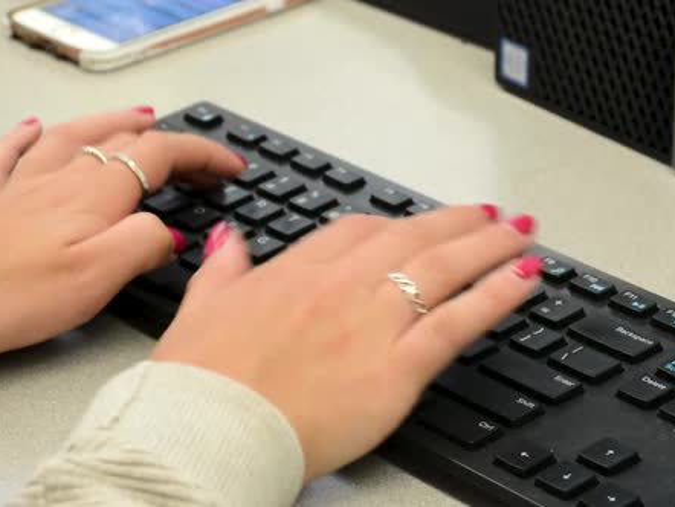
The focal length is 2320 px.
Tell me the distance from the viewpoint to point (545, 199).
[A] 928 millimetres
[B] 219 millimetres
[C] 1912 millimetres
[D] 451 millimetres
[A] 928 millimetres
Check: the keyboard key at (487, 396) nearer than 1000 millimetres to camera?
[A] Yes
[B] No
[A] Yes
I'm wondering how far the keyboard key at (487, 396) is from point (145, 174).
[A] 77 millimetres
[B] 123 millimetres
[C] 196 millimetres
[C] 196 millimetres
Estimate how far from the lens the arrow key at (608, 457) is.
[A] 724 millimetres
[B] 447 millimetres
[A] 724 millimetres
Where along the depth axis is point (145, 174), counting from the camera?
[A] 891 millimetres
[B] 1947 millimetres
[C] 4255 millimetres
[A] 891 millimetres
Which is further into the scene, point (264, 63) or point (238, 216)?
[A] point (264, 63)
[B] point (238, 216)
[A] point (264, 63)
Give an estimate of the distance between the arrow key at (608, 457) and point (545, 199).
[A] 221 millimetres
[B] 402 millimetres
[A] 221 millimetres
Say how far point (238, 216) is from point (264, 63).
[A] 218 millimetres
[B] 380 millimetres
[A] 218 millimetres
